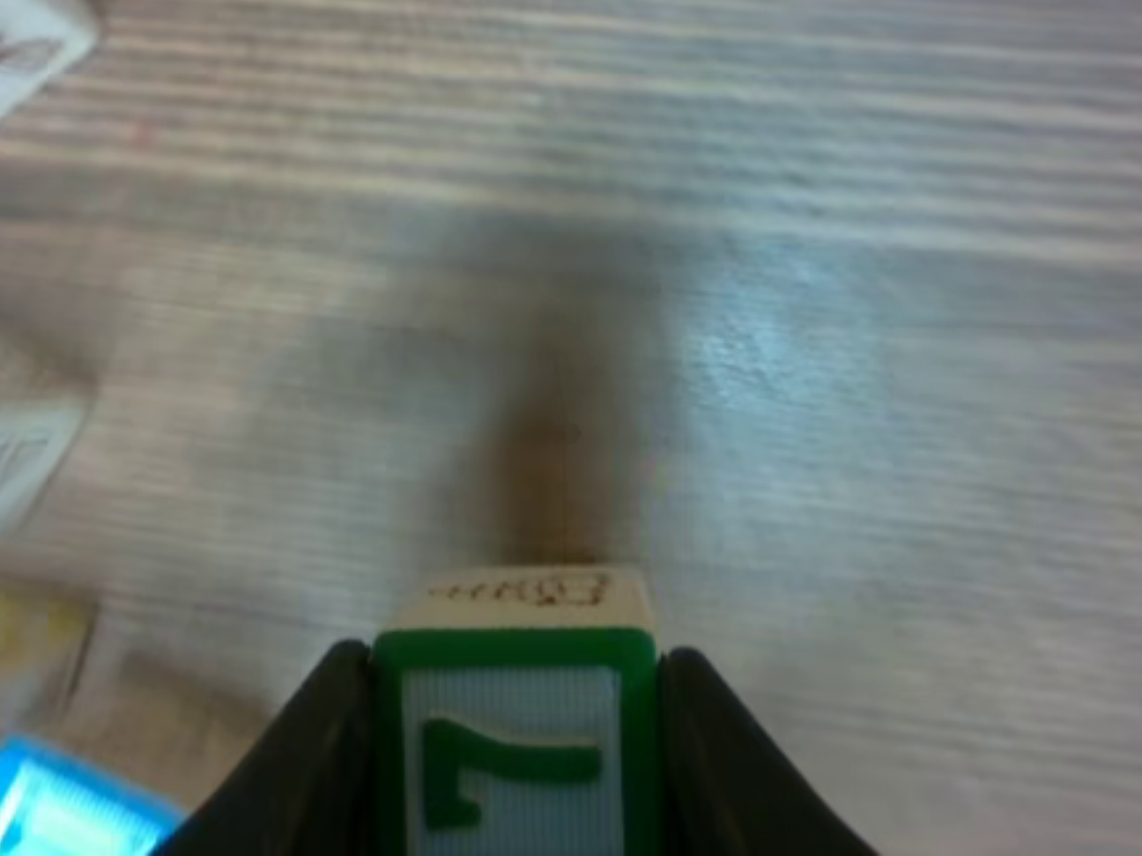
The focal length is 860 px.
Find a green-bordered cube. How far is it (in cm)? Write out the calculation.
Position in the image: (516, 656)
Edges: (379, 712), (656, 712)
Size in pixels = 656 - 379 = 277 px
Actual size ≈ 2.5 cm
Distance from the camera = focal length · actual size / size in pixels = 860 · 2.5 / 277 = 7.8 cm
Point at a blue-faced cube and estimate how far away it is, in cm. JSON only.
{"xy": [54, 804], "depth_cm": 11.7}
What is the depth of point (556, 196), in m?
0.14
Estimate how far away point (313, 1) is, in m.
0.14
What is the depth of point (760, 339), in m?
0.14
